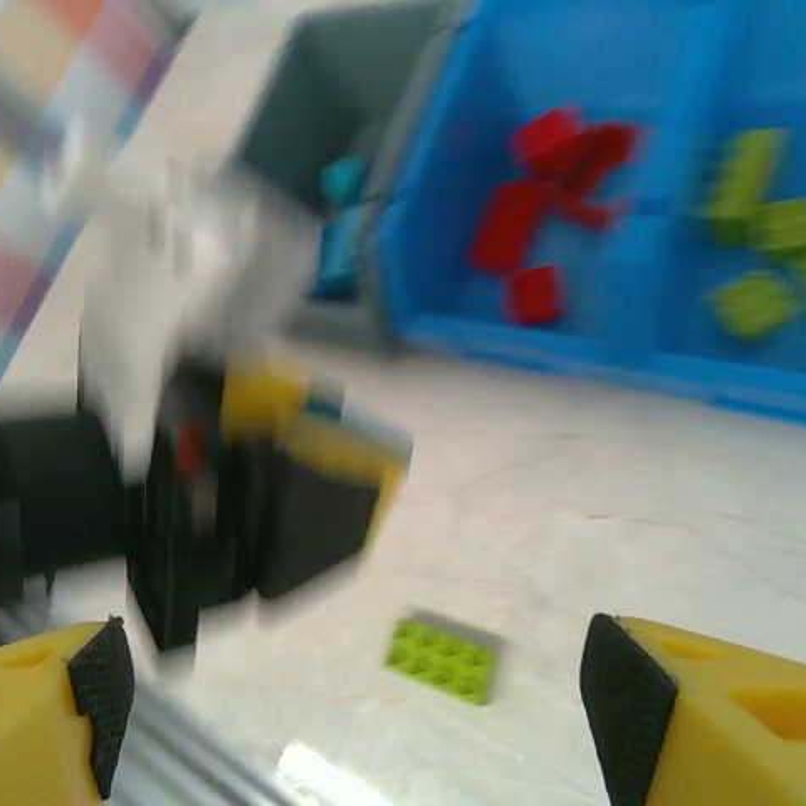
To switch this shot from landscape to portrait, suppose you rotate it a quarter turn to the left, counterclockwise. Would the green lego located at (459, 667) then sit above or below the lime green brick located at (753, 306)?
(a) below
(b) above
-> a
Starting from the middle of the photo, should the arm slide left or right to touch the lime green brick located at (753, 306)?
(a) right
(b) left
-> a
